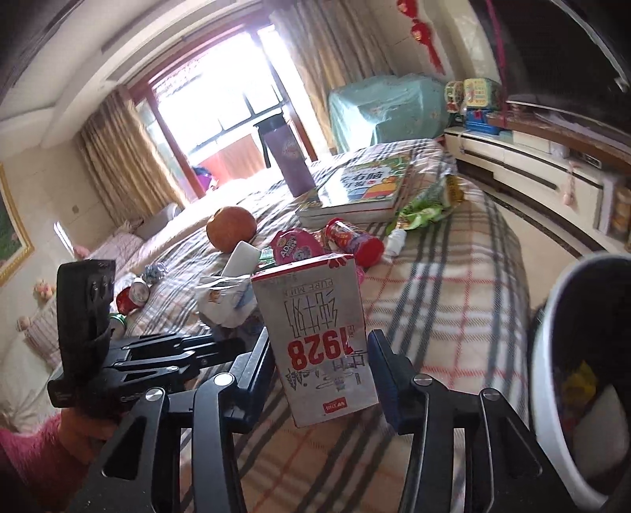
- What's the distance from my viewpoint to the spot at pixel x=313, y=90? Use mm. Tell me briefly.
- The camera sees the spot at pixel x=313, y=90 at a depth of 1890 mm.
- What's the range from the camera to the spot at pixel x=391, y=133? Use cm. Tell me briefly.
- In this image, the depth of the spot at pixel x=391, y=133 is roughly 138.5 cm.
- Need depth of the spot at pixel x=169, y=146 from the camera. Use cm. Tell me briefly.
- The z-distance from the camera to the spot at pixel x=169, y=146 is 215.3 cm.
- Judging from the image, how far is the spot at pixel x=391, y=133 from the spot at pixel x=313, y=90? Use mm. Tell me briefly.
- Going straight from the spot at pixel x=391, y=133 to the spot at pixel x=313, y=90 covers 1119 mm.
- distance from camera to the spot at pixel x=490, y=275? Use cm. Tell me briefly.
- The spot at pixel x=490, y=275 has a depth from the camera of 16.5 cm.
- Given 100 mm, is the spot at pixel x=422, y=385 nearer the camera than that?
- Yes.
